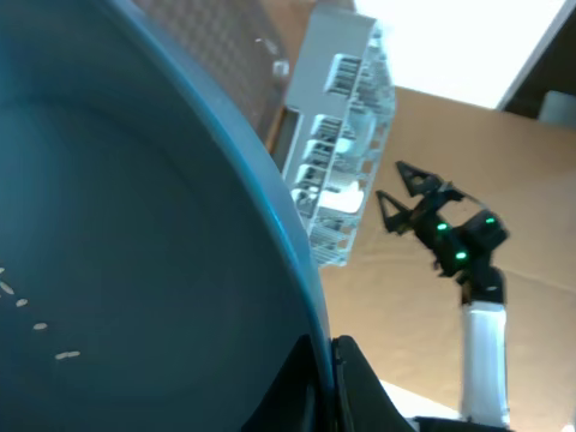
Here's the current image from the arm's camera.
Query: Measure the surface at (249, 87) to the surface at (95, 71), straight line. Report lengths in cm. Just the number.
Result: 41.1
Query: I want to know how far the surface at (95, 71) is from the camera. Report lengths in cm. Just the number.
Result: 10.4
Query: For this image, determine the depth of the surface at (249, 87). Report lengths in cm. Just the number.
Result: 49.5
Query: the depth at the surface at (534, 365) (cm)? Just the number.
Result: 96.3
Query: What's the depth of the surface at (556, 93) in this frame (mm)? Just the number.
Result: 2388
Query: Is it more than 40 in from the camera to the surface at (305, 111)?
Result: Nope.
